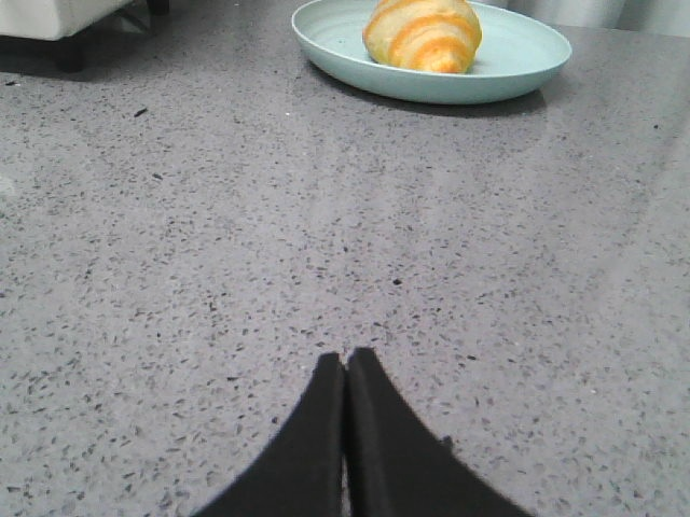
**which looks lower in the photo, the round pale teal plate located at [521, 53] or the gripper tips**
the gripper tips

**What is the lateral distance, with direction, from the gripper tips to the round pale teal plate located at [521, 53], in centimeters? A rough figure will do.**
right 14 cm

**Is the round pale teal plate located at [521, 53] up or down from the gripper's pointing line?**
up

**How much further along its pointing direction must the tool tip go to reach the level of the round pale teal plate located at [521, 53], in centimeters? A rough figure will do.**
35 cm

